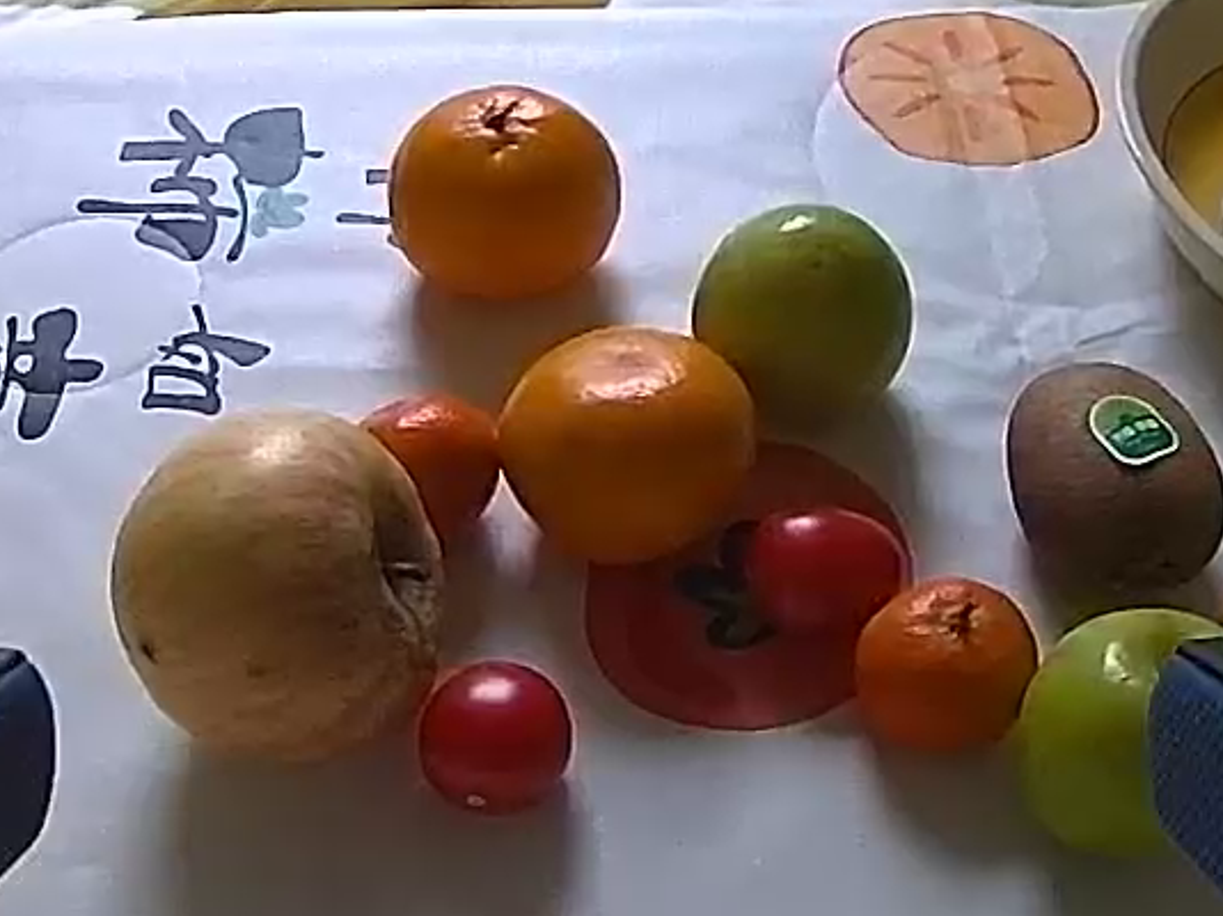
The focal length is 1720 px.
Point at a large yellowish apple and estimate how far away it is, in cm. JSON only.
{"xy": [278, 550], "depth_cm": 32.3}
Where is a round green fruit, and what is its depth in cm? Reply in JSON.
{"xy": [800, 303], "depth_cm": 40.4}
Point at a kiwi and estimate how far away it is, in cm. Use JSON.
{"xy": [1116, 530], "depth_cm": 36.7}
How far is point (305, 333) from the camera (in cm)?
45.4
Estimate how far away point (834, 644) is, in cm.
37.9
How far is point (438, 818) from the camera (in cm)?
34.7
